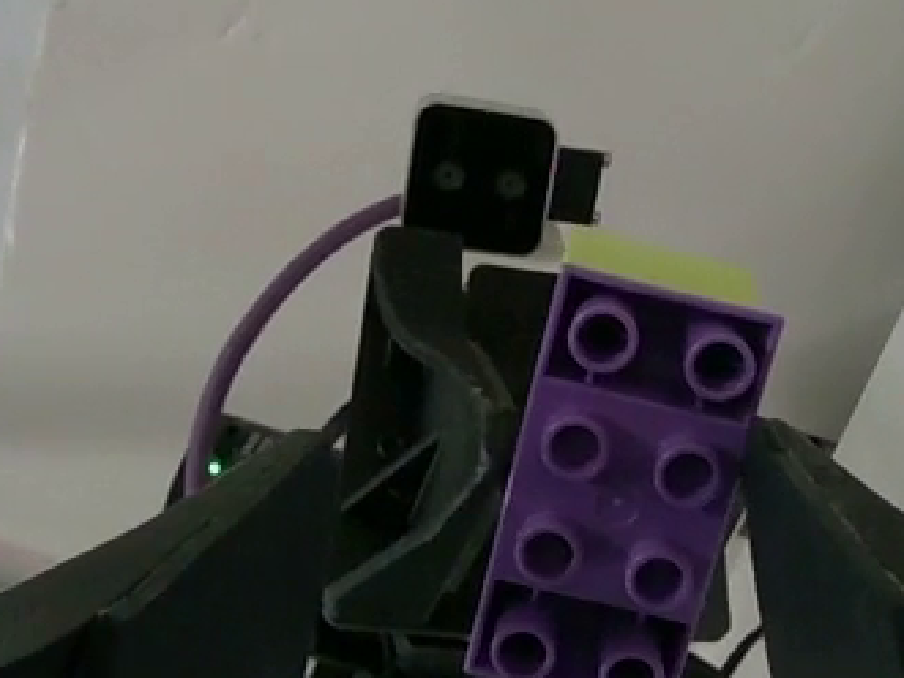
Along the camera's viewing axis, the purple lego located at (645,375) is 15.2 cm out.
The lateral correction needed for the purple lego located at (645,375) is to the right.
